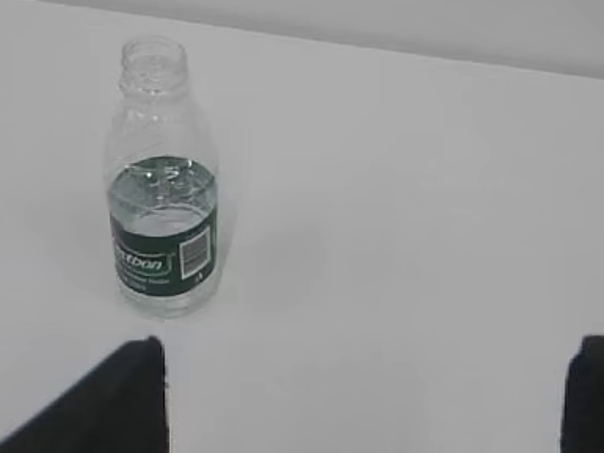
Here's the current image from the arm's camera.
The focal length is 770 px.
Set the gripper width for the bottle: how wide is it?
approx. 5.6 cm
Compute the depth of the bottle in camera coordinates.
approx. 38.5 cm
